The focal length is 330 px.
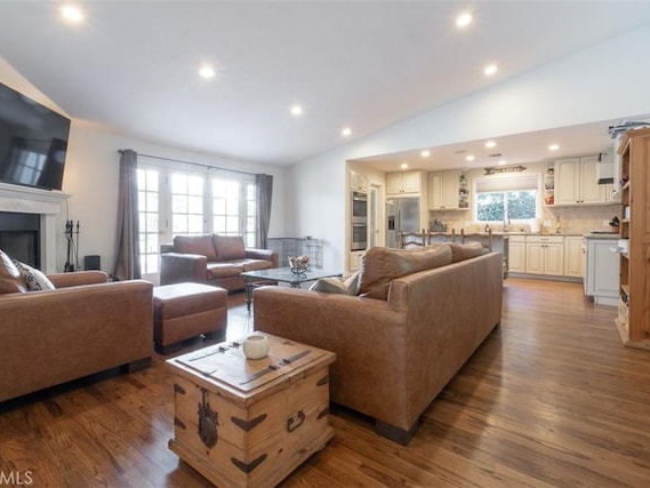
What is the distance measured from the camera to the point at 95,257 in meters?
4.21

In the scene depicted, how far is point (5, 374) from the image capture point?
1606 mm

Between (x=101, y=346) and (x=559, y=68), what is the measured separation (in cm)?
574

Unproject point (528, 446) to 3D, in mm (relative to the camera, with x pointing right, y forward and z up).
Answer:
(918, 1508, -916)

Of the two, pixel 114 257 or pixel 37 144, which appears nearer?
pixel 37 144

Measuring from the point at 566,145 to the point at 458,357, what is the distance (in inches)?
195

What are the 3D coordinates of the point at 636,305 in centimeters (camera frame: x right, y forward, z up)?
(257, 278, -51)

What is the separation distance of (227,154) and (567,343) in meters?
5.54

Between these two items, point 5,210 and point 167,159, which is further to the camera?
point 167,159

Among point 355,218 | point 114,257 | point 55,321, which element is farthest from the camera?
point 355,218

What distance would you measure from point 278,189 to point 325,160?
1284 millimetres

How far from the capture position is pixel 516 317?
3702mm

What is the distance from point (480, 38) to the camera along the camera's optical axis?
3.54 m

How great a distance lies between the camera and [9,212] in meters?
3.28

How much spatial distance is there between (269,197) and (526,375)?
18.0 feet

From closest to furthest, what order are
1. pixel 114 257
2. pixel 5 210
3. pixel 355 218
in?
pixel 5 210 < pixel 114 257 < pixel 355 218

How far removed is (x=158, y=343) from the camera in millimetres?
2489

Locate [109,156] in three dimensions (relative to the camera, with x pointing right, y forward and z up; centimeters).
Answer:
(-305, 453, 124)

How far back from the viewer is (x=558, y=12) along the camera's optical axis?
330 cm

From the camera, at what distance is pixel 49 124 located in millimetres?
3430

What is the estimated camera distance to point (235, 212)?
6.37 m

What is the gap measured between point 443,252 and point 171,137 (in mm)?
4449

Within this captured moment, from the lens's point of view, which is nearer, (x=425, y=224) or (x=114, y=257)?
(x=114, y=257)
